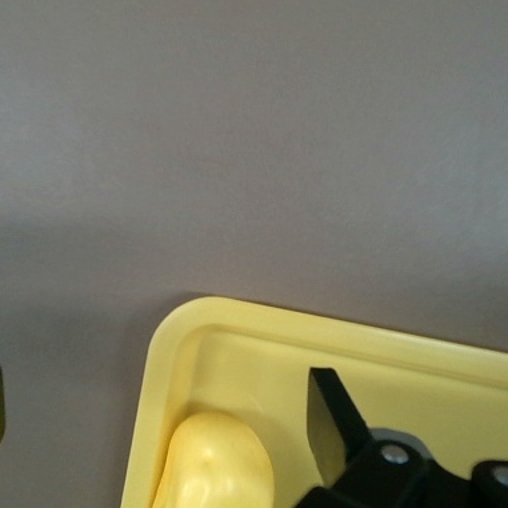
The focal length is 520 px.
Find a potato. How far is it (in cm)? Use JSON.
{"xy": [215, 470], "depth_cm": 26.4}
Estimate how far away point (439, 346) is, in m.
0.257
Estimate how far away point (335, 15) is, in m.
0.300
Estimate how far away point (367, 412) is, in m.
0.290
